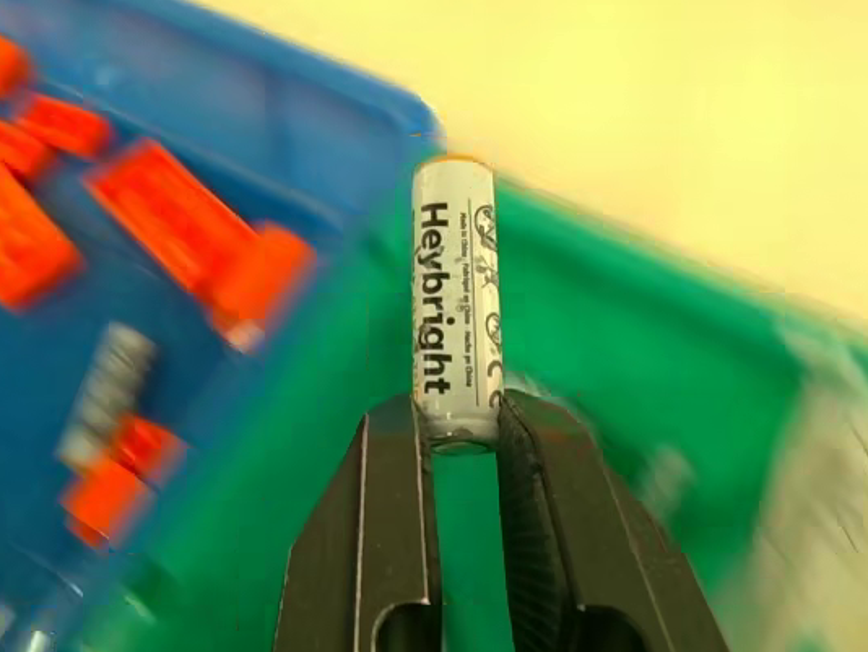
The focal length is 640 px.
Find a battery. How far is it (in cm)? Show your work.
Pixel: (454, 298)
Opposite edges: (413, 302), (500, 301)
Size in the image = sqrt((500 - 413)**2 + (302 - 301)**2) = 87 px
Physical size ~ 1.3 cm
Distance = focal length * physical size / size in the image = 640 * 1.3 / 87 = 9.6 cm
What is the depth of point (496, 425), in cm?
9.1
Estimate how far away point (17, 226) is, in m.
0.219
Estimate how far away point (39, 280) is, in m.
0.210
